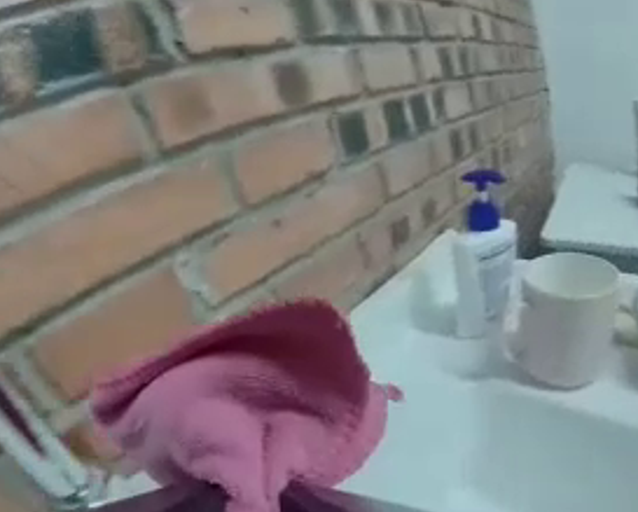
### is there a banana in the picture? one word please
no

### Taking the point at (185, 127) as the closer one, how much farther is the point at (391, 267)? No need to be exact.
8 inches

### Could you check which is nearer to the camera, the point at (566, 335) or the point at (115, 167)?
the point at (115, 167)

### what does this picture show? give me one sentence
a pink cloth is held up in front of a brick wall, with a white pump bottle that has a blue top and a pale mug on a white surface to the right.

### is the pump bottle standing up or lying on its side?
standing upright

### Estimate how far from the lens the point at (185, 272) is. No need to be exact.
10 inches

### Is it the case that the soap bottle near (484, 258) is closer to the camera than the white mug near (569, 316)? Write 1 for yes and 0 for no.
0

